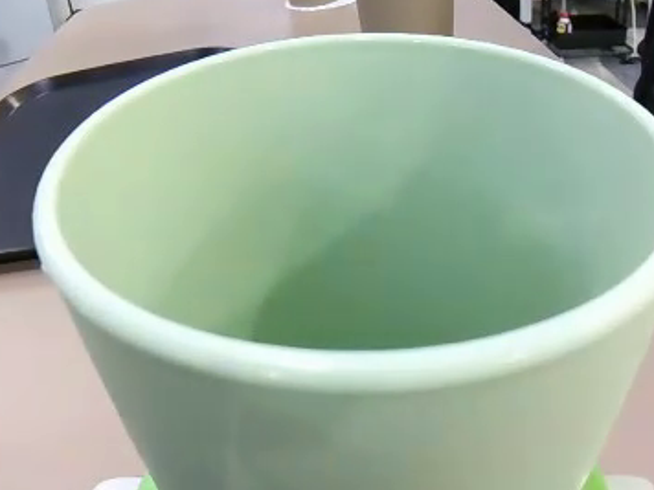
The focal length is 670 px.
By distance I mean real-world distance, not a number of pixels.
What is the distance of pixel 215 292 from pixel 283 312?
1.8 cm

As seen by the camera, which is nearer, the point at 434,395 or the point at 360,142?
the point at 434,395

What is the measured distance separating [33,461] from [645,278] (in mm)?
274

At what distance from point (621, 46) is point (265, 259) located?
123.57 inches

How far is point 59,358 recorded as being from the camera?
0.317 metres

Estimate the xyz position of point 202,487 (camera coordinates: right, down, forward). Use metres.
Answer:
(-0.014, 0.027, 0.072)

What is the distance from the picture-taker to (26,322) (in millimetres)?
344

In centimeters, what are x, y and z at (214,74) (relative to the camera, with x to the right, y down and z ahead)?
(-1.9, -2.8, 10.6)

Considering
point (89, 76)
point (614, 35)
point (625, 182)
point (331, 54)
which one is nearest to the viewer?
point (625, 182)

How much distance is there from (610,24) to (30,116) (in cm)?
294.9

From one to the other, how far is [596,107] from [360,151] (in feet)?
0.143

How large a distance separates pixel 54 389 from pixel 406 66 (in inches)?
10.13

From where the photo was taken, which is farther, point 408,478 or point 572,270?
point 572,270

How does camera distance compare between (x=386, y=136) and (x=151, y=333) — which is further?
(x=386, y=136)

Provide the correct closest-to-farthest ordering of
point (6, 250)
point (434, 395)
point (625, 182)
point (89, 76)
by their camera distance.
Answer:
point (434, 395) → point (625, 182) → point (6, 250) → point (89, 76)

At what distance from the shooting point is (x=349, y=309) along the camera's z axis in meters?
0.137

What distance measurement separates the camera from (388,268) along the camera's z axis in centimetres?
13.1

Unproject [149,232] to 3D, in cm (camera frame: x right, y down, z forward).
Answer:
(-2.8, -0.2, 10.4)

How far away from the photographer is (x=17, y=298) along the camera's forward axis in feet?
1.189

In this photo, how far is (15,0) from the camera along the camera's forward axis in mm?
3801

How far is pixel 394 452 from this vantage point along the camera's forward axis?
58 mm

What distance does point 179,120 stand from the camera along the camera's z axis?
10.4 centimetres

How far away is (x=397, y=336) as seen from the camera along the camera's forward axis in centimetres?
13.9
